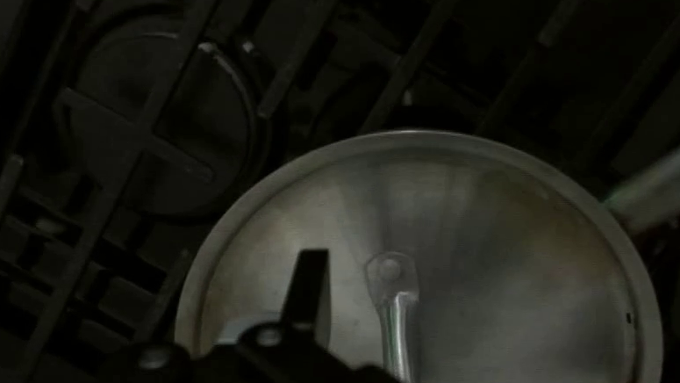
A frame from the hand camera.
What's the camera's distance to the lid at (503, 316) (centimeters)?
around 24.0 centimeters
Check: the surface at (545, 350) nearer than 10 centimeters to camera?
no
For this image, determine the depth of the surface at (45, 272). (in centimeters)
around 41.8 centimeters
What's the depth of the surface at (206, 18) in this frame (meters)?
around 0.325 meters
